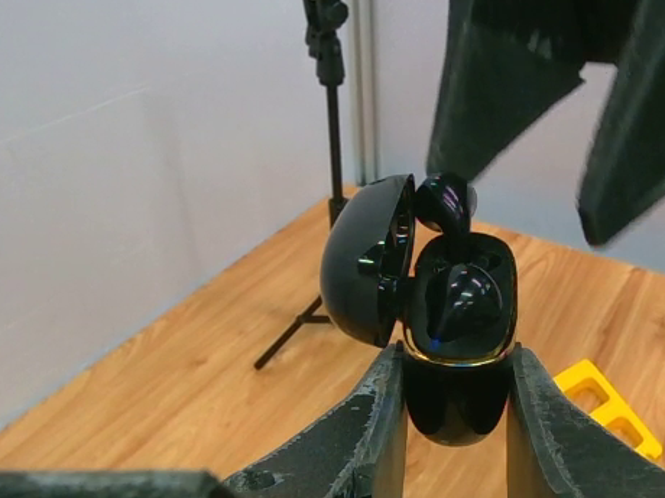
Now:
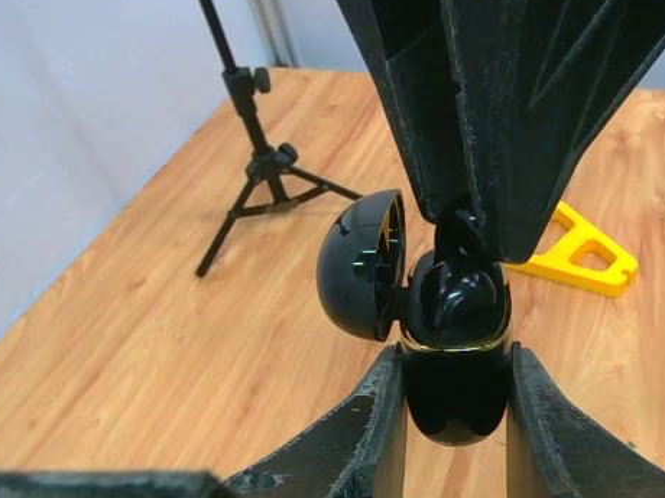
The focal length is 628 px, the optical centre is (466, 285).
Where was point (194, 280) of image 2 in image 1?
[250, 371]
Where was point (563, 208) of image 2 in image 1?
[600, 380]
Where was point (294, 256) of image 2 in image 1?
[346, 369]
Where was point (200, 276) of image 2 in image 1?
[257, 368]
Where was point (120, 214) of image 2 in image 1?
[197, 292]
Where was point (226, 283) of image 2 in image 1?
[279, 380]
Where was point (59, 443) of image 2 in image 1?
out of view
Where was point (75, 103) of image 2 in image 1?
[191, 191]
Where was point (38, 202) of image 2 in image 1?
[134, 270]
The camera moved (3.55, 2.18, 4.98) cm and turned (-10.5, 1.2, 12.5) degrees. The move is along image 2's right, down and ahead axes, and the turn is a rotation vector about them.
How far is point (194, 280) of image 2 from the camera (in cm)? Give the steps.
In image 1: (250, 371)
Lens distortion: small
Corrected for the turn = (250, 371) rotated by (10.5, -1.2, -12.5) degrees = (250, 302)
Disparity in x = 250 - 194 = 56 px
Pixels from centre = 250 - 466 = -216 px
Depth = (focal length * move right - pixels from centre * move ahead) / disparity = (628 * 3.55 - (-216) * 4.98) / 56 = (2229.4 - (-1075.68)) / 56 = 3305.08 / 56 = 59.0 cm
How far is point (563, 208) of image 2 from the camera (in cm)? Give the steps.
In image 1: (600, 380)
Lens distortion: small
Corrected for the turn = (600, 380) rotated by (10.5, -1.2, -12.5) degrees = (590, 236)
Disparity in y = 236 - 208 = 28 px
Pixels from centre = 236 - 285 = -49 px
Depth = (focal length * move down - pixels from centre * move ahead) / disparity = (628 * 2.18 - (-49) * 4.98) / 28 = (1369.04 - (-244.02)) / 28 = 1613.06 / 28 = 57.6 cm
